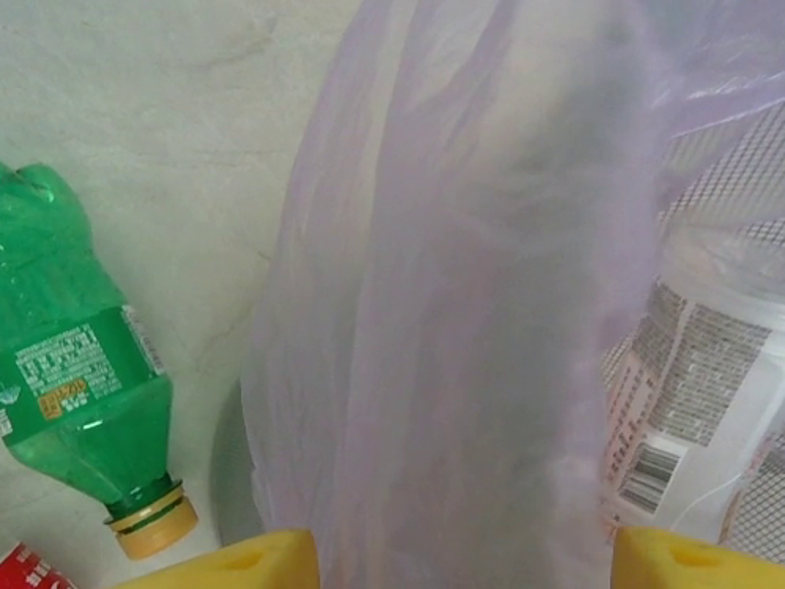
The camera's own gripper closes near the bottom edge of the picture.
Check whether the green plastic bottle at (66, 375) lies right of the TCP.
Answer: No.
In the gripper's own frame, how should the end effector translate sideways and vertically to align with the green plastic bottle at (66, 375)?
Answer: Move 5.6 in left and 1.6 in down.
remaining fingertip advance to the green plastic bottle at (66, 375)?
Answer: About 4.9 in along the axis.
